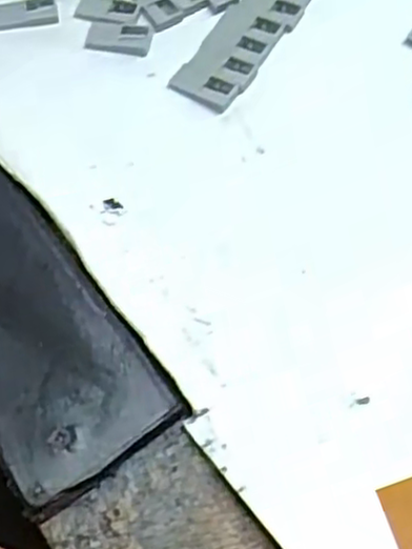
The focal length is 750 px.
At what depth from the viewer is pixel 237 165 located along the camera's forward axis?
0.298 metres

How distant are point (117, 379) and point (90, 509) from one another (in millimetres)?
42

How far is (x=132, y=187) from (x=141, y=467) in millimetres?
107

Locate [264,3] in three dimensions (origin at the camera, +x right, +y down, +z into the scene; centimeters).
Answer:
(2.6, -11.9, 33.1)

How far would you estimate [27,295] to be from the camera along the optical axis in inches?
10.36

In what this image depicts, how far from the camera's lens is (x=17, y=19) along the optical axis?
1.099 ft

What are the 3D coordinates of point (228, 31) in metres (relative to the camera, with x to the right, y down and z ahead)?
(0.010, -0.105, 0.325)

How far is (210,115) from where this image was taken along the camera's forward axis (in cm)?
31.0

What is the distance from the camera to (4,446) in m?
0.239

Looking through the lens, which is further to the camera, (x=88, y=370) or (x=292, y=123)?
(x=292, y=123)

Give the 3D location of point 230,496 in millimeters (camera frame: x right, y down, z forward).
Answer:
(8, 72, 245)

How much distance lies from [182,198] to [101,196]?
3.2cm

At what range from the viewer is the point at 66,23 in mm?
335

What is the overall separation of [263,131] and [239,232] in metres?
0.046

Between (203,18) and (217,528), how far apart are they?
0.215 metres

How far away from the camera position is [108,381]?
9.85 inches

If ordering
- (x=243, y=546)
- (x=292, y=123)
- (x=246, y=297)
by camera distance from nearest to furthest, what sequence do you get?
(x=243, y=546) < (x=246, y=297) < (x=292, y=123)

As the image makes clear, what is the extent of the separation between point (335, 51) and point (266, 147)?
2.27 inches

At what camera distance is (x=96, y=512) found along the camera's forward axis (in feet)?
0.795

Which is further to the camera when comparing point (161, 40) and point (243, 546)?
point (161, 40)

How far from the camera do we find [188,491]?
0.806 ft

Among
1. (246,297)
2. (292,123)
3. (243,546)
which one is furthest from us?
(292,123)

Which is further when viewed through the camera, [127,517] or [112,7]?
[112,7]
